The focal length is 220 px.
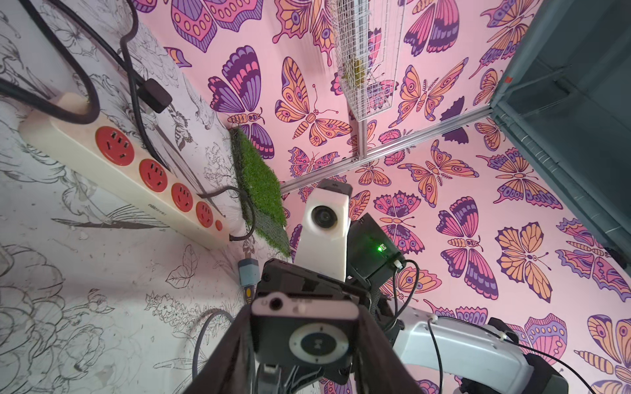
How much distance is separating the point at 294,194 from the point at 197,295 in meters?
0.72

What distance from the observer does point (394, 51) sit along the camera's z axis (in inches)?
23.42

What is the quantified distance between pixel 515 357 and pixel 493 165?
28.59 inches

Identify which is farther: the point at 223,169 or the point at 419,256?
the point at 419,256

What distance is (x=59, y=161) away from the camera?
0.614ft

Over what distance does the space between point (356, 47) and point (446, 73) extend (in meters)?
0.39

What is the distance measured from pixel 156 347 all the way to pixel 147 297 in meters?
0.05

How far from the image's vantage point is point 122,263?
0.21 metres

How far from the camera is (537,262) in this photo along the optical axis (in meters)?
0.67

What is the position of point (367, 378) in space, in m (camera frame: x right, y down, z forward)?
(0.021, 0.058, 0.074)

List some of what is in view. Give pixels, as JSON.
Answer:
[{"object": "pale control ring", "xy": [305, 335]}]

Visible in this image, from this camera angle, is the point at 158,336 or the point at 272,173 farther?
the point at 272,173

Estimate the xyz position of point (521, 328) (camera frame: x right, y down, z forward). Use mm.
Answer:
(610, 358, 622)

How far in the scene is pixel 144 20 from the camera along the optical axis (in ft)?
1.34

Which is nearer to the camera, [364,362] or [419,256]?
[364,362]

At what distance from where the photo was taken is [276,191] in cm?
83.6

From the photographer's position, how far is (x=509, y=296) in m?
0.65

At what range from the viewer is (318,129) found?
0.77 metres
